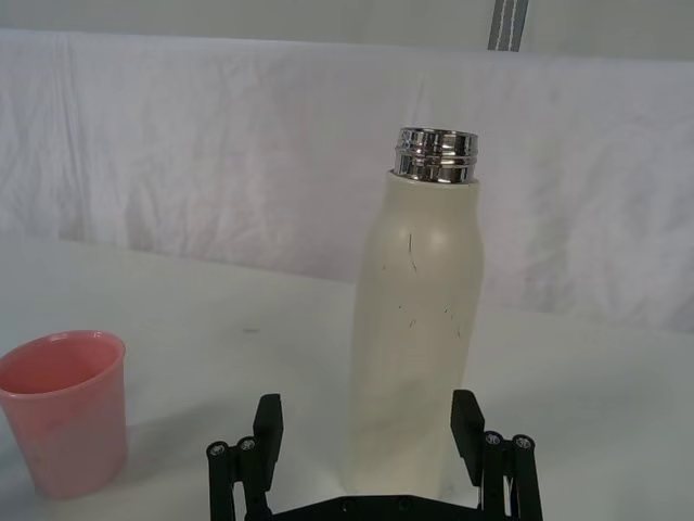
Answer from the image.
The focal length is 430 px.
Find how much deeper the surface at <465, 84> is than the surface at <421, 419> in this image.
Answer:
Roughly 12 in.
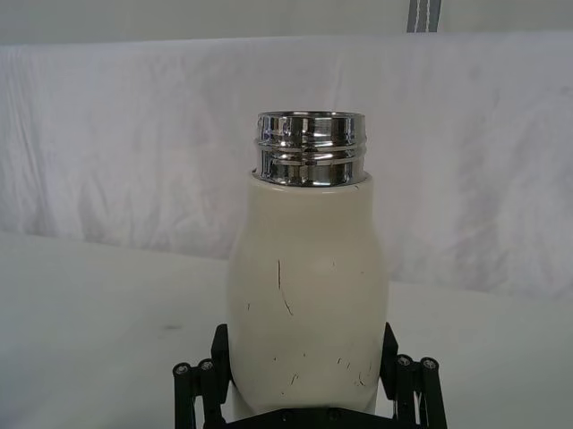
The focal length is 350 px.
Find how much deeper the surface at <212, 325> is than the surface at <266, 302> in this image.
Answer:
Roughly 10 in.
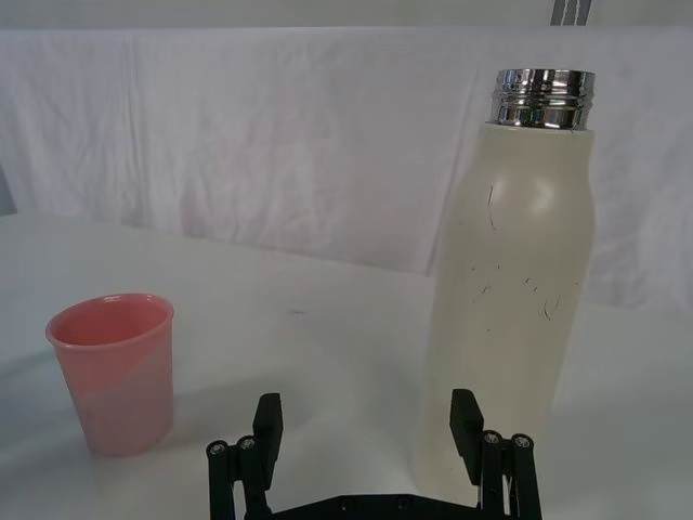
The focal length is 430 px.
Find how much deeper the surface at <454, 75> is than the surface at <41, 460> in this image.
Answer:
Roughly 11 in.
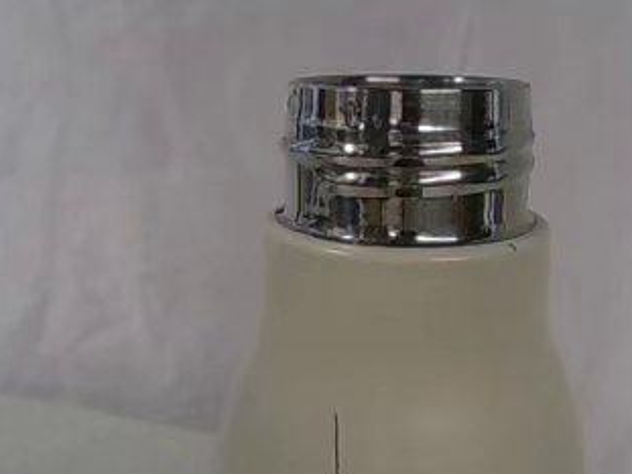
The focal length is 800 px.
Find how much deeper the surface at <253, 102> is than the surface at <470, 216> in this image.
Answer:
Roughly 17 in.
